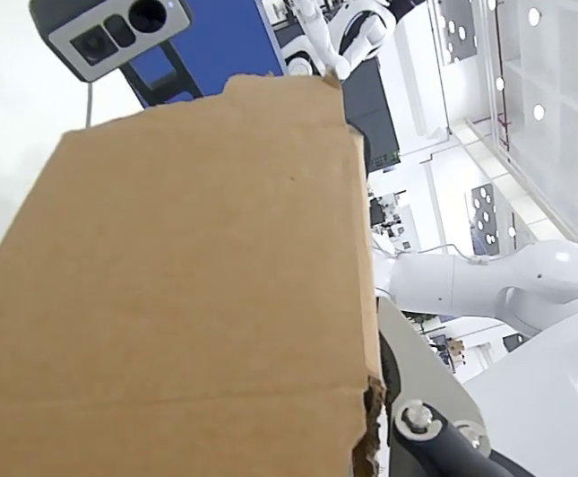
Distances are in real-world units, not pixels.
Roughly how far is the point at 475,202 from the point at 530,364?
6472 mm

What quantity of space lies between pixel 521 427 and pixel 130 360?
0.396 metres

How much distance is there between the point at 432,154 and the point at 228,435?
22.641 feet

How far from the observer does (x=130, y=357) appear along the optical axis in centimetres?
7.5

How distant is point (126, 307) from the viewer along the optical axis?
8.3 cm

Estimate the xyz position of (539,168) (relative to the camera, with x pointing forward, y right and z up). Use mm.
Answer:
(6120, 3742, 1113)

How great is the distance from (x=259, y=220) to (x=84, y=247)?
36 millimetres

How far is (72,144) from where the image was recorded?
12.2 cm

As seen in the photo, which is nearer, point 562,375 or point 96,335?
point 96,335

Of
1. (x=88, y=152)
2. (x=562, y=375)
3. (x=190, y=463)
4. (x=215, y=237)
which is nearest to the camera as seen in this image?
(x=190, y=463)

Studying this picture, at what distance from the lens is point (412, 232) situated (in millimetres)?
6320

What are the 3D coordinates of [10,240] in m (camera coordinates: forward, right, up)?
(0.099, -0.058, -0.001)

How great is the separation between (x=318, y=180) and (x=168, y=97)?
21.9 cm

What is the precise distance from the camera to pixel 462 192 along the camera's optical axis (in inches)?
249.46

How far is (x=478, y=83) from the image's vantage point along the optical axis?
262.75 inches

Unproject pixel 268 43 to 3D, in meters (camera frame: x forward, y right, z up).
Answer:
(1.471, -0.059, 0.610)

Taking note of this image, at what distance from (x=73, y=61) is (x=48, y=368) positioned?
198 millimetres

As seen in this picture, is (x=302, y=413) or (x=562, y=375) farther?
(x=562, y=375)

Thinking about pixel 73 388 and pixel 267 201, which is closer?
pixel 73 388

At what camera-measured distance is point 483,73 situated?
6.637 metres

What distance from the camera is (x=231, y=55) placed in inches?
58.59

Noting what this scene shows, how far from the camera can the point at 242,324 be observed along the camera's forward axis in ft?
0.254

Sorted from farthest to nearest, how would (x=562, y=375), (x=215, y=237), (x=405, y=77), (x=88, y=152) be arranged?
(x=405, y=77) > (x=562, y=375) > (x=88, y=152) > (x=215, y=237)
